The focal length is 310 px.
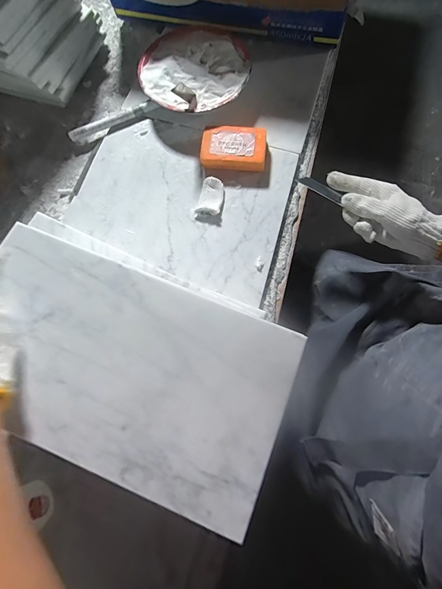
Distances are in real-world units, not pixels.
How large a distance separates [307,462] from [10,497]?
0.358 m

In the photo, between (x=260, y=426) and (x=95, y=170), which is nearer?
(x=260, y=426)

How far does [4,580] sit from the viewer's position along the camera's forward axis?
0.747 feet

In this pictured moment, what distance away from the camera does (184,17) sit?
452 mm

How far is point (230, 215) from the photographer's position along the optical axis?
427 millimetres

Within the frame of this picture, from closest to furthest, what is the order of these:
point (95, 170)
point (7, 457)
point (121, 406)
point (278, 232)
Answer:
point (7, 457) → point (121, 406) → point (278, 232) → point (95, 170)

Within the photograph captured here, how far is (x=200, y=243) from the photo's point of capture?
1.418ft

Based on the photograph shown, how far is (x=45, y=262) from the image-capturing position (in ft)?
1.067

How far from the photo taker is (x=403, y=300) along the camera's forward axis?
1.413ft

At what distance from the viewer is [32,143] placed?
0.503 m

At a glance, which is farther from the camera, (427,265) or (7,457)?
(427,265)

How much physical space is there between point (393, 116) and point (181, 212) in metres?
1.269

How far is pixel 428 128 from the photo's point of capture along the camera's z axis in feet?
3.727

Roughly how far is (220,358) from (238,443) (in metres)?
0.065

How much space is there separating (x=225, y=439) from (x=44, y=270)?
22.3 cm

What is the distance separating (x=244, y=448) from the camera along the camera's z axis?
0.920ft

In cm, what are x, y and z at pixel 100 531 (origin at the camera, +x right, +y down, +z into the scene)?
(-11.7, 23.5, 42.3)

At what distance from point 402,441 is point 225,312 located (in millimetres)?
233

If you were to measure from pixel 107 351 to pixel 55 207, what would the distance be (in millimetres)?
290

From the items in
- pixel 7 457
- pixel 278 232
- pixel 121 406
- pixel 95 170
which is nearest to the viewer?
pixel 7 457

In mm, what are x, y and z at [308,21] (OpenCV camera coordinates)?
(137, -440, 386)

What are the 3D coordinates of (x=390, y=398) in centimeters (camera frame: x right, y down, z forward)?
(20.2, 11.6, 36.7)

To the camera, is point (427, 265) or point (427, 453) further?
point (427, 265)
